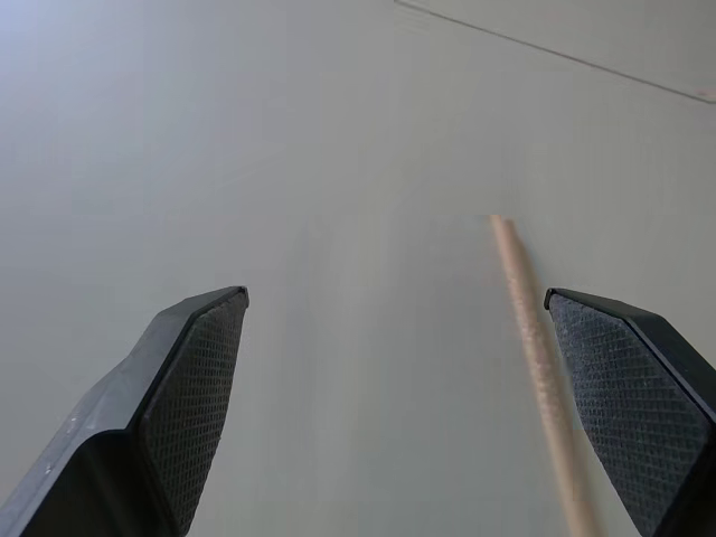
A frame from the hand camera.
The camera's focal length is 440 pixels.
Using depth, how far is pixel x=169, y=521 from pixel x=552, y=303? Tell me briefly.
They're about 8.7cm apart.
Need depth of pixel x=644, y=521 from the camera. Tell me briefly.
Depth: 6.7cm.
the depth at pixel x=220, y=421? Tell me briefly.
8.4cm, roughly.
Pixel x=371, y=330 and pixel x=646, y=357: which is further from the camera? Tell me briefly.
I'd go with pixel x=371, y=330.
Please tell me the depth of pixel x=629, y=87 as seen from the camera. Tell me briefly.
23.9cm from the camera.
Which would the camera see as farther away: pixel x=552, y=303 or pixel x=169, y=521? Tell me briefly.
I think pixel x=552, y=303.
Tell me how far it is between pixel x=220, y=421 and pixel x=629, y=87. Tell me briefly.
Just about 26.5cm.
